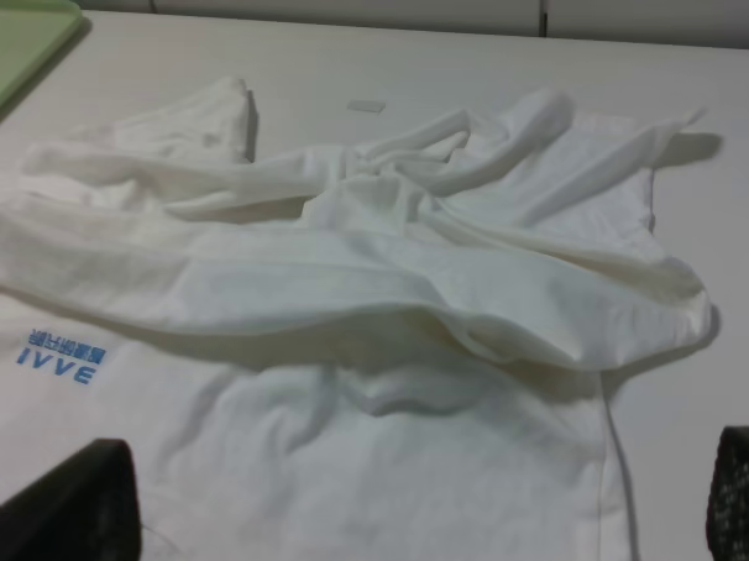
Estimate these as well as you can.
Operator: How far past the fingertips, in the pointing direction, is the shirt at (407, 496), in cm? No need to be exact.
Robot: 22 centimetres along the approach axis.
